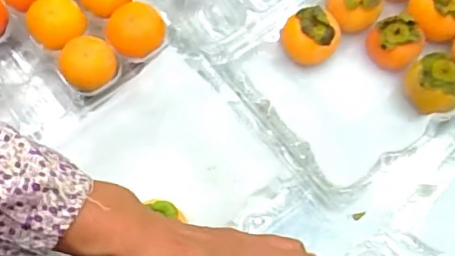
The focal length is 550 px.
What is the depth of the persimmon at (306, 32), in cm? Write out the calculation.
Endpoints: (287, 57), (332, 16)
True size ≈ 5.4 cm
Apparent size = √((332 - 287)² + (57 - 16)²) = 61 px
Depth = focal length × true size / apparent size = 550 × 5.4 / 61 = 48.7 cm
